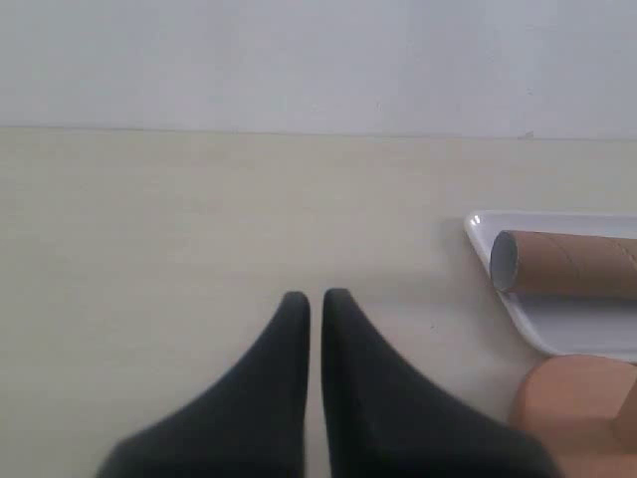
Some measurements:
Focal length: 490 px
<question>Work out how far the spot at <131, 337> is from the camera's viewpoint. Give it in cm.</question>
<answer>35.9 cm.</answer>
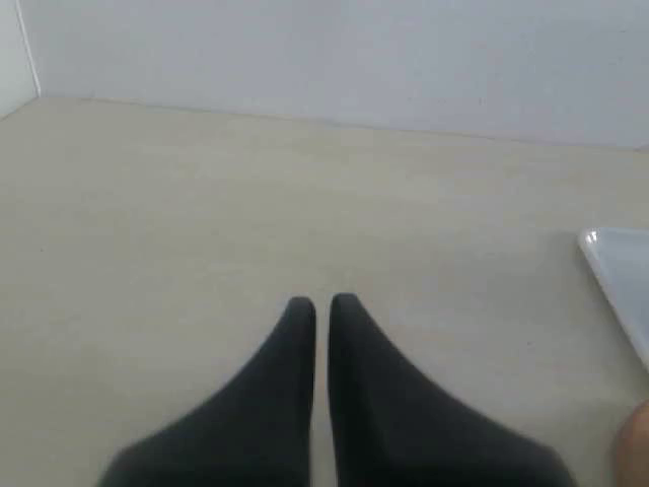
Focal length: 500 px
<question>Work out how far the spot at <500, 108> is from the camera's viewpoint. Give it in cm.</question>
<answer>64.5 cm.</answer>
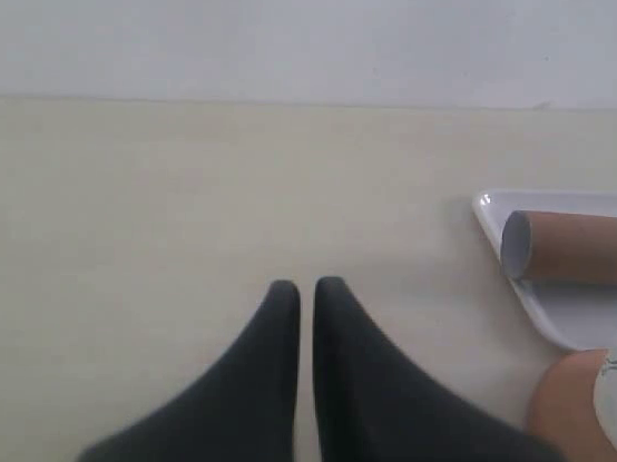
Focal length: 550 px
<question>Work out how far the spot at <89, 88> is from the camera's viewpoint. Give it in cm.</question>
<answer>65.4 cm.</answer>
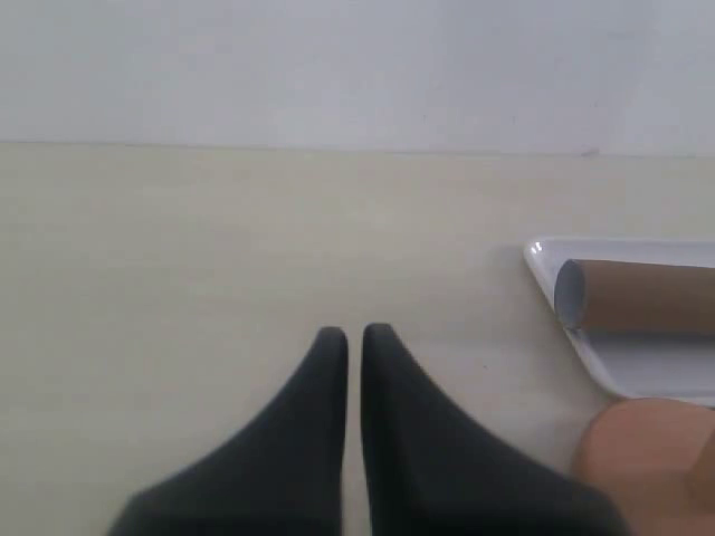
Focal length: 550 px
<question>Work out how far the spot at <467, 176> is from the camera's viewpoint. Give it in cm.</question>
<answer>64.4 cm.</answer>
